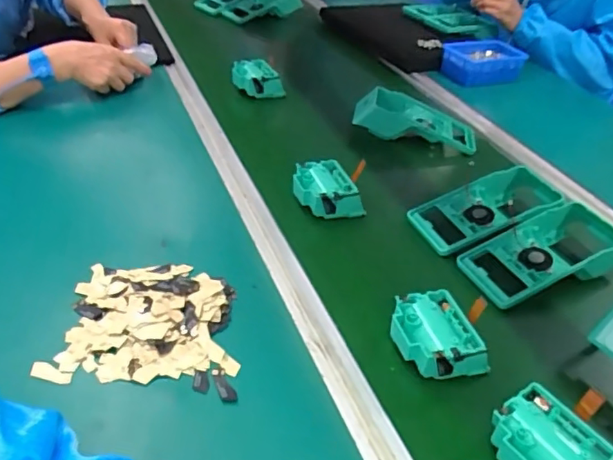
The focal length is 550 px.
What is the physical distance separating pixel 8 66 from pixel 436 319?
0.689 metres

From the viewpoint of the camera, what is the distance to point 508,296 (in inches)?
22.65

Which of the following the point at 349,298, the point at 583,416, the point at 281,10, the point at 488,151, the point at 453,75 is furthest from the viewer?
the point at 281,10

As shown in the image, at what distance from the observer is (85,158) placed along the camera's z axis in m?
0.751

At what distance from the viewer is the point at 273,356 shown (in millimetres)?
485

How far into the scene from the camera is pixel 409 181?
760mm

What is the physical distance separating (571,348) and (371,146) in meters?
0.410

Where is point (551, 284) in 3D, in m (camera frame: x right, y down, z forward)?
(0.257, 0.057, 0.585)

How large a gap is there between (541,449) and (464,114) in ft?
2.169

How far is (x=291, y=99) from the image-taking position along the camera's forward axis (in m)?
0.929

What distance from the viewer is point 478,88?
106.9 cm

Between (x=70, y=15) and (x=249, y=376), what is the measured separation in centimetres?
84.0

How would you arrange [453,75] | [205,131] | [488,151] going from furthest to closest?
[453,75] > [488,151] > [205,131]

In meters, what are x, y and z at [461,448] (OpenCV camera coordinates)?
(0.127, 0.178, 0.452)

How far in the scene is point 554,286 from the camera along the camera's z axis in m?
0.598

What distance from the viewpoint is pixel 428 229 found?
65.0 centimetres

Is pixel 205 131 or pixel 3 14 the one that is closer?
pixel 205 131

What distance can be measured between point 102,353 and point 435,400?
29.0 centimetres

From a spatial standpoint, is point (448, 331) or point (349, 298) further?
point (349, 298)

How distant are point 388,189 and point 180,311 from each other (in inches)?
13.96

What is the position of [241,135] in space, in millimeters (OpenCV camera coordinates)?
(-111, -161, 921)

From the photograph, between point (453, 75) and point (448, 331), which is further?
point (453, 75)

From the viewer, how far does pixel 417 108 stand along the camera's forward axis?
885 mm
